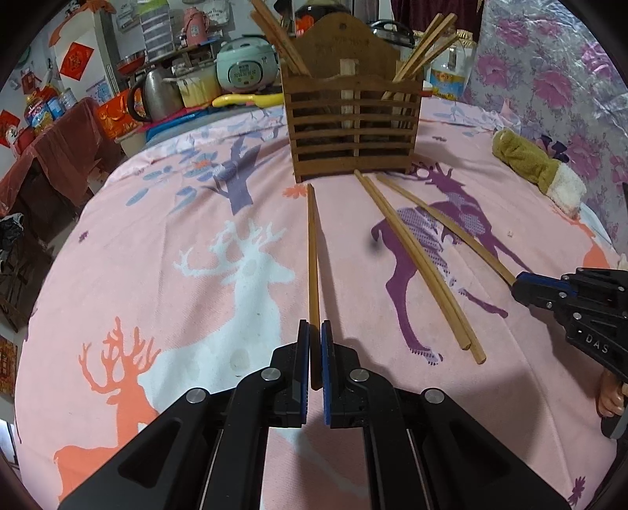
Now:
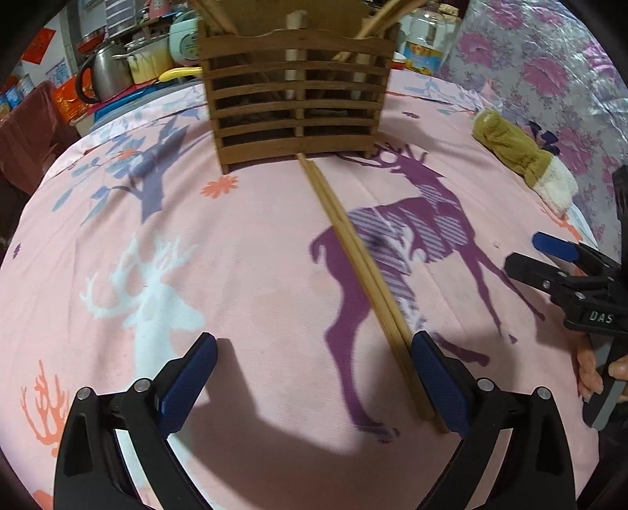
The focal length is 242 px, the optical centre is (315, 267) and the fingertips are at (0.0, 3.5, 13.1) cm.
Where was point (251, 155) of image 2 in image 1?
[320, 169]
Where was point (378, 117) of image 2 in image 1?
[414, 142]
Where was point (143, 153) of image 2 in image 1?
[222, 164]
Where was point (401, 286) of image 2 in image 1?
[437, 258]
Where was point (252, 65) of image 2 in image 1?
[320, 101]
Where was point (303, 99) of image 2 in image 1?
[359, 127]
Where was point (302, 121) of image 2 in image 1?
[358, 144]
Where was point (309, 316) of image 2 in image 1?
[373, 273]
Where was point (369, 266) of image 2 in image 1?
[416, 244]
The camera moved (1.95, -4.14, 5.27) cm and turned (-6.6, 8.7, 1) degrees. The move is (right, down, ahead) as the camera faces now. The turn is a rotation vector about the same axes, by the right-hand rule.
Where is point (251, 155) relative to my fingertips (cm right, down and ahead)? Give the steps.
In image 1: (320, 169)
Lens distortion: too large to triangulate
Estimated depth ≈ 18.0 cm
Right of the camera ≈ -5.3 cm
Down from the camera ≈ -9.2 cm
From the fingertips = (right, down, depth) - fingertips = (-5.3, -9.2, 18.0) - (0.0, 3.5, 13.1) = (-5.3, -12.7, 4.9) cm
Between the fingers? no
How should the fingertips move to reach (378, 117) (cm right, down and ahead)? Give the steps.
In image 1: (414, 142)
Lens distortion: too large to triangulate
Estimated depth ≈ 17.7 cm
Right of the camera ≈ 5.6 cm
Down from the camera ≈ -13.1 cm
From the fingertips = (right, down, depth) - fingertips = (5.6, -13.1, 17.7) - (0.0, 3.5, 13.1) = (5.6, -16.6, 4.6) cm
Between the fingers? no
